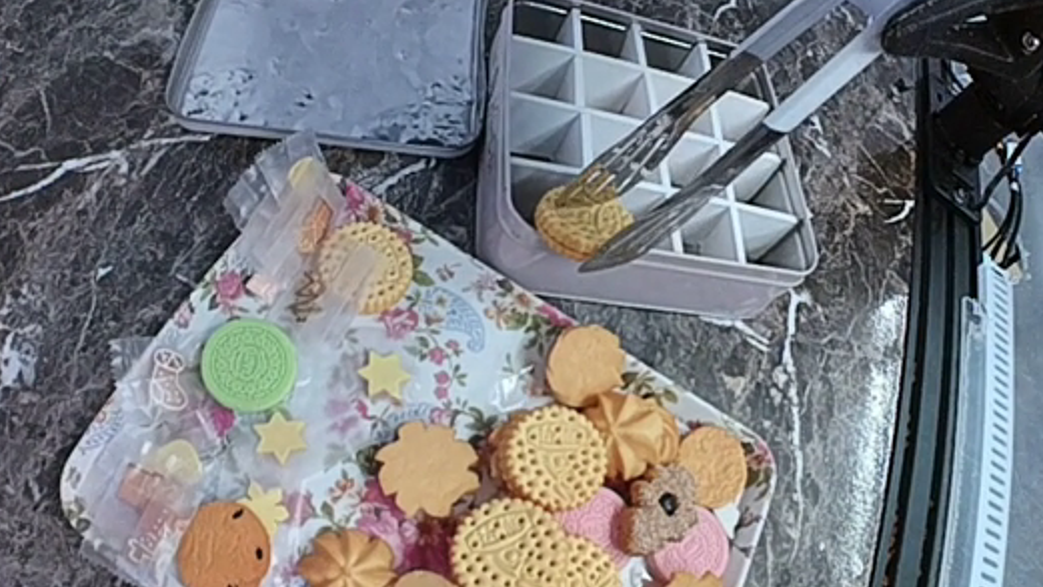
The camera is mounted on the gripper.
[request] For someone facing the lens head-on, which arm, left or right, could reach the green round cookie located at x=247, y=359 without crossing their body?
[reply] right
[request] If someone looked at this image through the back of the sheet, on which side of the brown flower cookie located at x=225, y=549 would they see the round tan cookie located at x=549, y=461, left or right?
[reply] left
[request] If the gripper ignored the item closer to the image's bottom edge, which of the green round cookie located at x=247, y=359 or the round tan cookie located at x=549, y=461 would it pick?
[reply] the green round cookie
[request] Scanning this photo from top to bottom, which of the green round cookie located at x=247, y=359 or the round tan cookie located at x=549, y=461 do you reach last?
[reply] the round tan cookie
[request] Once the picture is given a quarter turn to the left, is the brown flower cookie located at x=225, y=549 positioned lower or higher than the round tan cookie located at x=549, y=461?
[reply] lower
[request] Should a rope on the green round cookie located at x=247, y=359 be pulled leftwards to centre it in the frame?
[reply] no
